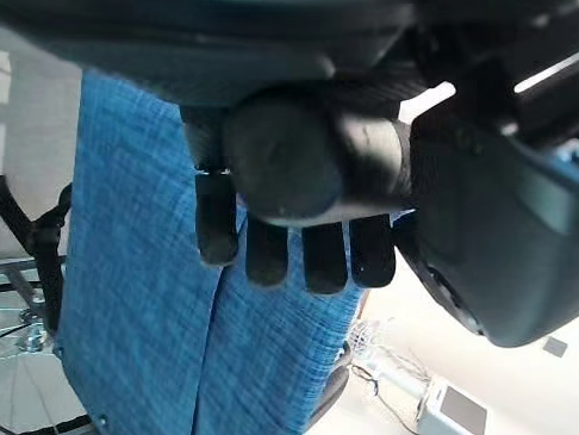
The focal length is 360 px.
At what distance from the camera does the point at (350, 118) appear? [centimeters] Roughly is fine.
7 cm.
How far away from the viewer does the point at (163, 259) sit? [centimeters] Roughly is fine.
34 cm.
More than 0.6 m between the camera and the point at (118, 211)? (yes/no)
No.
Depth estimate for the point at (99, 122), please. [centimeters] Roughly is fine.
38 cm.
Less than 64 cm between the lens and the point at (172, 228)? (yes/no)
Yes.
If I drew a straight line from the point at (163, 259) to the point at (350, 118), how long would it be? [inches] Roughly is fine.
12 in.
